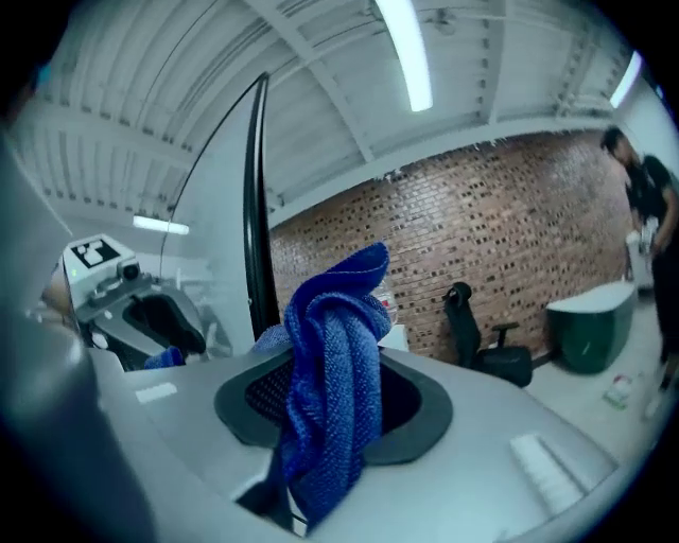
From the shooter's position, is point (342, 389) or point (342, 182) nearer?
point (342, 389)

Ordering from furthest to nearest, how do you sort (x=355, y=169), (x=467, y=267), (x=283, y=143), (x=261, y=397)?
(x=355, y=169), (x=283, y=143), (x=467, y=267), (x=261, y=397)

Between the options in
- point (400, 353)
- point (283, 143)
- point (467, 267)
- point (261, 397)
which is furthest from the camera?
point (283, 143)

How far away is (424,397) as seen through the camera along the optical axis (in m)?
0.051

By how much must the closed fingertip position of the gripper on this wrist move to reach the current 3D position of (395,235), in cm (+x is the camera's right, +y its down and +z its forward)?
(61.6, -39.2, 141.3)

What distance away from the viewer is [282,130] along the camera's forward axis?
126.2 cm

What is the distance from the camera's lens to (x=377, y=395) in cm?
6.7

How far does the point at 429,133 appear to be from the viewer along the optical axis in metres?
1.410

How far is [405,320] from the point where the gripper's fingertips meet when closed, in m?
1.549

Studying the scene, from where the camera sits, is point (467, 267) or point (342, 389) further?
point (467, 267)

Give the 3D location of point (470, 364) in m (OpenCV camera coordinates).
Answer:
(0.934, 0.644, 0.811)

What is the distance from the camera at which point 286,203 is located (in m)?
2.279

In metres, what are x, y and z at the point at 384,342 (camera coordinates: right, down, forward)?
(0.386, 0.546, 1.133)

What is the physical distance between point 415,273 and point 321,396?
154.9 centimetres

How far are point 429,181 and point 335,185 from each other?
106.7 cm

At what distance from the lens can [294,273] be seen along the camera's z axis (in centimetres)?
202.9

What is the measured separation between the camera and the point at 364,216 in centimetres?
167.2

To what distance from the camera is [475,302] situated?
3.797ft

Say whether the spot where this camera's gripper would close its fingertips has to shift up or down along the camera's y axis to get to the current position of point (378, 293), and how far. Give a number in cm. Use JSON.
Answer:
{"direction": "down", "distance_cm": 13.1}

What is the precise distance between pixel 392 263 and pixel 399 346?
0.770 m

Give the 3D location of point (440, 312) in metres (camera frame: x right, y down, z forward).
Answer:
(0.978, 0.386, 1.290)

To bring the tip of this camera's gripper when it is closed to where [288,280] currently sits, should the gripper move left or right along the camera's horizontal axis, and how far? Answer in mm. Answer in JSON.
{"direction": "left", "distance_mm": 588}

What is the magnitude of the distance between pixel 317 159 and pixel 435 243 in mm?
1641

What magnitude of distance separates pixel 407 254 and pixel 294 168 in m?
1.681

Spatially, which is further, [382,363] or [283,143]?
[283,143]

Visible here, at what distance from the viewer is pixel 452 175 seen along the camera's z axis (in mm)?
1281

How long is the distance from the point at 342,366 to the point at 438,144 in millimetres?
2245
